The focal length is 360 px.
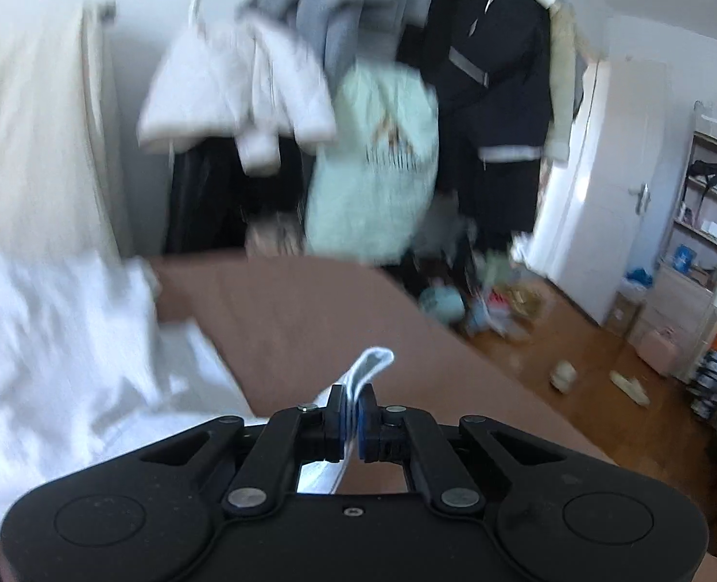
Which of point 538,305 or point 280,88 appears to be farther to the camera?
point 538,305

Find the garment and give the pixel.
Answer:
(57, 340)

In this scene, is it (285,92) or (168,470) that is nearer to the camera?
(168,470)

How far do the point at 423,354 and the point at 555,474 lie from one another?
0.414 meters

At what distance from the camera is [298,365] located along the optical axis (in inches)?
16.29

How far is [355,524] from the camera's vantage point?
0.051m

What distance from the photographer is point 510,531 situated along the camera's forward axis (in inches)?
1.77

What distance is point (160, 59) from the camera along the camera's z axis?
0.783m

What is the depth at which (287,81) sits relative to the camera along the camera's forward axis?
722 mm

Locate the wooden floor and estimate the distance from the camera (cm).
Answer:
[575, 353], 164.9 cm

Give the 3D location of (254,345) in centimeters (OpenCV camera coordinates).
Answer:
(-12.9, 6.6, 43.4)

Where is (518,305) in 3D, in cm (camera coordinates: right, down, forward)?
(89.8, 6.6, 189.3)

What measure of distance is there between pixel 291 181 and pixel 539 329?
1.547 meters

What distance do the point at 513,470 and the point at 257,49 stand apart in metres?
0.942

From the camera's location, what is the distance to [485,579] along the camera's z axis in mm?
36

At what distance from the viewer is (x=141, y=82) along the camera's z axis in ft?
2.513

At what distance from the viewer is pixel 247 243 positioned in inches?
39.32

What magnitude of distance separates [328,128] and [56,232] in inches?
25.33

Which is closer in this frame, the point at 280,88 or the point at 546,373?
the point at 280,88
